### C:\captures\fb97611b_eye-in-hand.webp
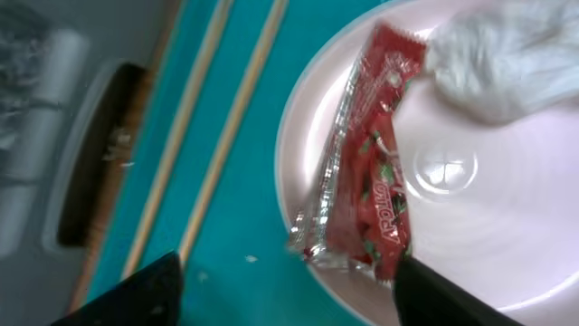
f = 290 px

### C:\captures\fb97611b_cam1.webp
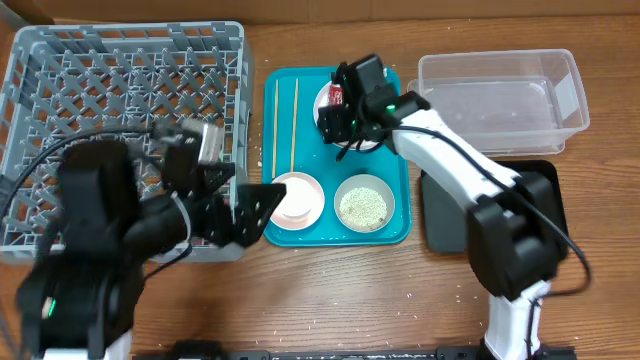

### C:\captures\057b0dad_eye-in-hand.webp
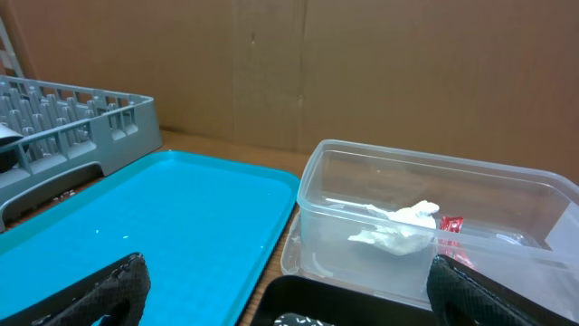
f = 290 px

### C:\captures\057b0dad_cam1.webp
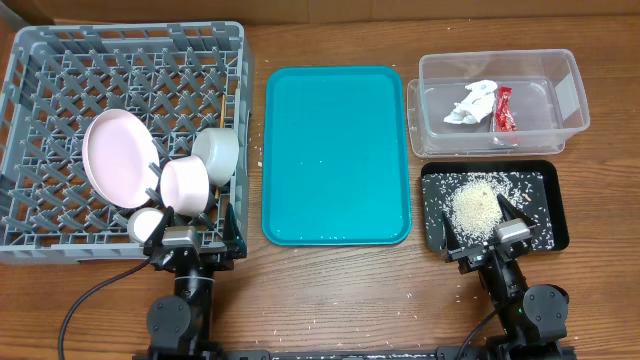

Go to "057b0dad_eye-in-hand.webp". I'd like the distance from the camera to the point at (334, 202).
Roughly 46.3 cm
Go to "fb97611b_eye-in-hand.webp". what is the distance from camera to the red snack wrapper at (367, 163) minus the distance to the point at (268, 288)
Roughly -3.0 cm
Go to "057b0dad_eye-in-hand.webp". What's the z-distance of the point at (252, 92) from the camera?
Roughly 62.5 cm
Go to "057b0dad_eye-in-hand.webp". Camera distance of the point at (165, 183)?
Roughly 49.0 cm
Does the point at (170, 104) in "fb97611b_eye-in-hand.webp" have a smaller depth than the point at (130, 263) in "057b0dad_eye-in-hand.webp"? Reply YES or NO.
NO
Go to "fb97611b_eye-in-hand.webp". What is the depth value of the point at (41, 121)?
Roughly 19.3 cm
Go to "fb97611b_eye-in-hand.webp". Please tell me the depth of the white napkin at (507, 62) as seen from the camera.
Roughly 12.2 cm
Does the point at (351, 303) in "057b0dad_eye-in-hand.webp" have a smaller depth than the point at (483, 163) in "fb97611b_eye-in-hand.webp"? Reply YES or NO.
NO
